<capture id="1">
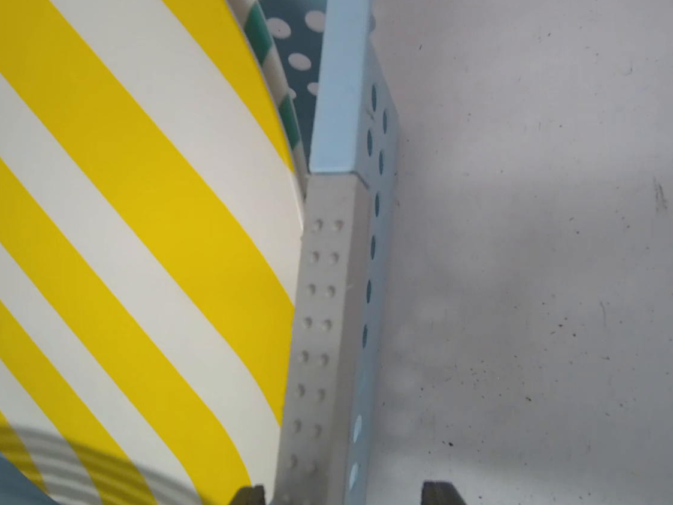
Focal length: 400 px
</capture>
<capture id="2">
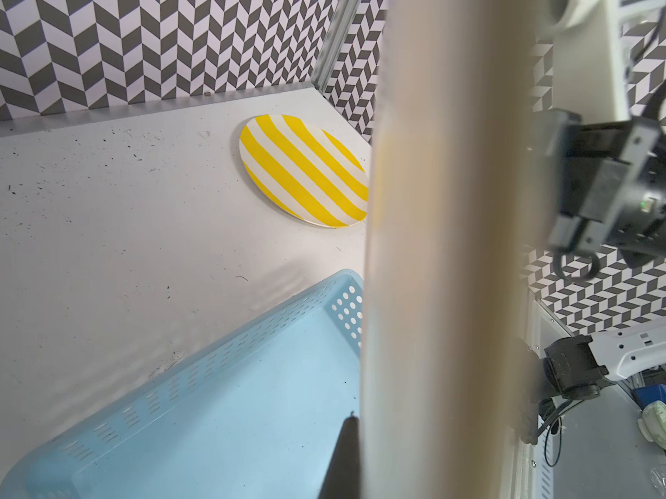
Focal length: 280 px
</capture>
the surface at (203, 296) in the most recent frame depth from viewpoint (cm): 33.7
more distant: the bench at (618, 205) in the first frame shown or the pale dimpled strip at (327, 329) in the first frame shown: bench
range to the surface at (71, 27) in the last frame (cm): 33.0
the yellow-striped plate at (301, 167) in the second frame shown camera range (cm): 54.3
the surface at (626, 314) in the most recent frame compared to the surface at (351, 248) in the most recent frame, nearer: surface at (351, 248) in the most recent frame
